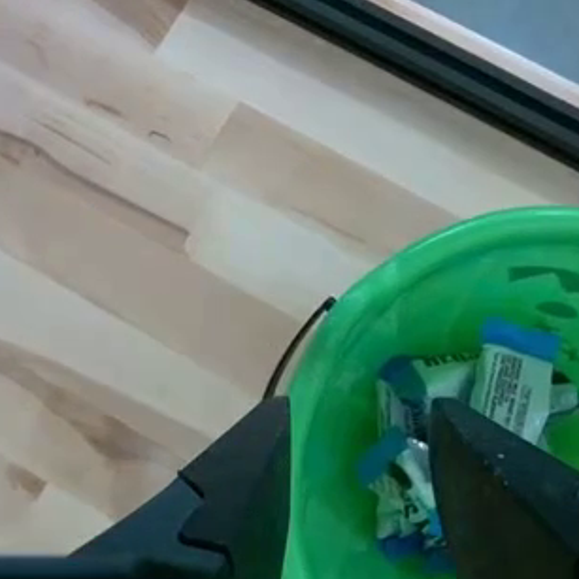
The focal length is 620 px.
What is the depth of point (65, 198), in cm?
32.3
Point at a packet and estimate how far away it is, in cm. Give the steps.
Position in the image: (512, 391)
Edges: (476, 375), (550, 388)
Apparent size = sqrt((550 - 476)^2 + (388 - 375)^2) = 75 px
Actual size ≈ 2.9 cm
Distance = focal length * actual size / apparent size = 620 * 2.9 / 75 = 24.0 cm
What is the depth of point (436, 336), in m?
0.263
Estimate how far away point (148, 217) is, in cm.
32.0
